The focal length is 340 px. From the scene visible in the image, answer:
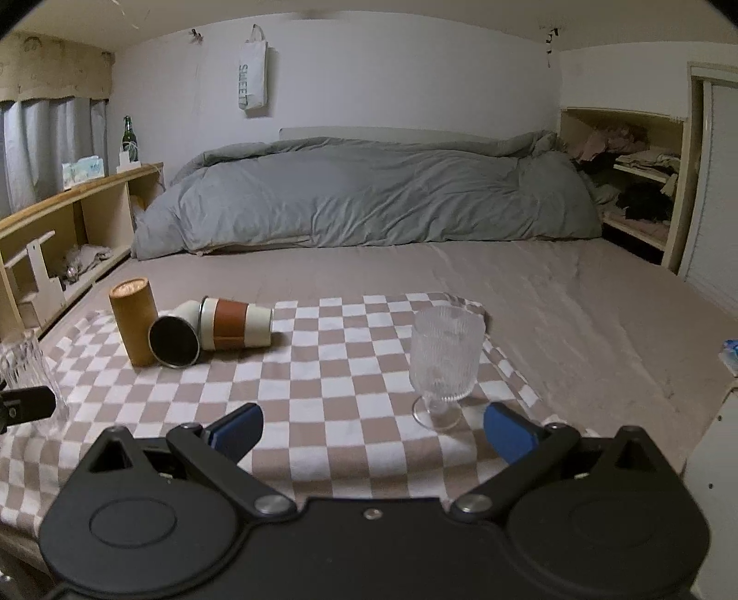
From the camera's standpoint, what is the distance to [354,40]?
1.137 m

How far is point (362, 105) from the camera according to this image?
130.4 centimetres

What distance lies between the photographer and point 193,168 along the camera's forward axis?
116.8 centimetres

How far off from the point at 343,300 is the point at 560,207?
1.103 metres

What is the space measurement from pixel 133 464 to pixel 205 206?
119.6 cm

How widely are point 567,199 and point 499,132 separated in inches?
19.61

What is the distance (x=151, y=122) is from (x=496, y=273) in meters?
1.595

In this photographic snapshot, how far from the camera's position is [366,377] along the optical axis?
1.463ft

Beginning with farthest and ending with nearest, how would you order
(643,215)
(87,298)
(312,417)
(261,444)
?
(643,215) → (87,298) → (312,417) → (261,444)

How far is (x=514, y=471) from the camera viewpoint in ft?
0.219

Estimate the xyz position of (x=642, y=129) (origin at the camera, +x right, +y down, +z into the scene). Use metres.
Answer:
(1.340, -0.962, 1.136)

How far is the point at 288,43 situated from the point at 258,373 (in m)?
1.441

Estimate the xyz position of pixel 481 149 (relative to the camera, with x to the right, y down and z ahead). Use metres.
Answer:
(0.479, -0.783, 1.392)

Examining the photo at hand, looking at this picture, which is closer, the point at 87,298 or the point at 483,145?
the point at 87,298

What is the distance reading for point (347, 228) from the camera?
1142 millimetres

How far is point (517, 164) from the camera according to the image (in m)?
1.405

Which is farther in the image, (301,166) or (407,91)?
(407,91)

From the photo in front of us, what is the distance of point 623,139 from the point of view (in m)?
1.200

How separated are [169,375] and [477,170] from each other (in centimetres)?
134.0

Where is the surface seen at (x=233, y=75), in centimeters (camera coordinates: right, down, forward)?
(-62.5, -106.4, 111.8)

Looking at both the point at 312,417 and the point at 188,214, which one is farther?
the point at 188,214

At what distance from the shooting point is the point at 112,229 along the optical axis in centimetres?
102.2

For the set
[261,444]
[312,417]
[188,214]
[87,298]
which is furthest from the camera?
[188,214]
